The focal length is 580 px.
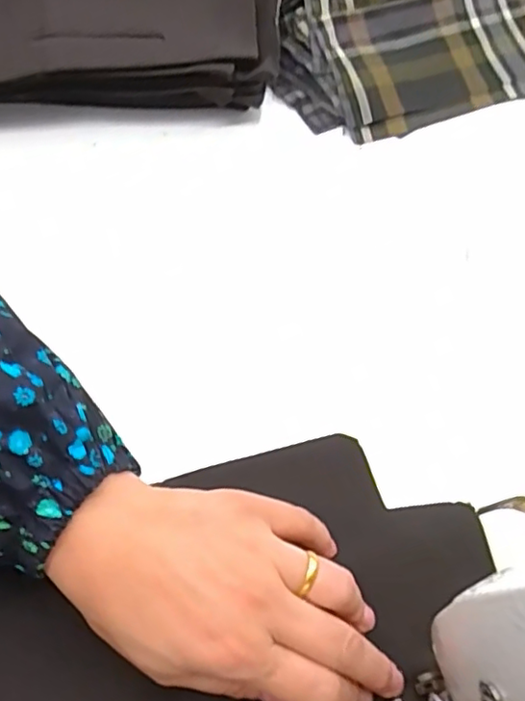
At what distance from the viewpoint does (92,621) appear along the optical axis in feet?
0.756

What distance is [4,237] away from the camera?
439 mm

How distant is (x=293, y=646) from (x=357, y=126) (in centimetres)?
33.7

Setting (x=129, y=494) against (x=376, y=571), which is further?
(x=376, y=571)

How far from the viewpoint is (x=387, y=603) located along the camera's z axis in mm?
290

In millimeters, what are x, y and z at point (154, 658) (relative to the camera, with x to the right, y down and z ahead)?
(-44, 128, 225)

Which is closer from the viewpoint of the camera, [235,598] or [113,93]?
[235,598]

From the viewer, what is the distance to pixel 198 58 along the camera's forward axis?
39.8 centimetres

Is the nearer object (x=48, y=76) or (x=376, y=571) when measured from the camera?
(x=376, y=571)

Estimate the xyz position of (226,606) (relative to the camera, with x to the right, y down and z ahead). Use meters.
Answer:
(-0.014, 0.103, 0.224)

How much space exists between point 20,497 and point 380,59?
0.380 metres

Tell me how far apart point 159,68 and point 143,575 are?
317 millimetres

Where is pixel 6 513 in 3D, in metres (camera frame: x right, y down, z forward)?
(-0.106, 0.067, 0.223)

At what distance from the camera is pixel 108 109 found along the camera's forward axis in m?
0.410

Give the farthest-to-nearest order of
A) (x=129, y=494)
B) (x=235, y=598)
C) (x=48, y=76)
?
1. (x=48, y=76)
2. (x=129, y=494)
3. (x=235, y=598)

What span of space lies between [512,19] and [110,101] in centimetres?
29.7

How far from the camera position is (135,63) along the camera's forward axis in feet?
1.289

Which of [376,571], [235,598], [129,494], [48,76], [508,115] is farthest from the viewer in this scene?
[508,115]

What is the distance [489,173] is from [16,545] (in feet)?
1.337

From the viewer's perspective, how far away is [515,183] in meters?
0.470

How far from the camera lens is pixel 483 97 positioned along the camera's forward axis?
1.499 ft

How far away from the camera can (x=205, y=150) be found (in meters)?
0.433

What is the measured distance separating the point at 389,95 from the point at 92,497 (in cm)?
34.3
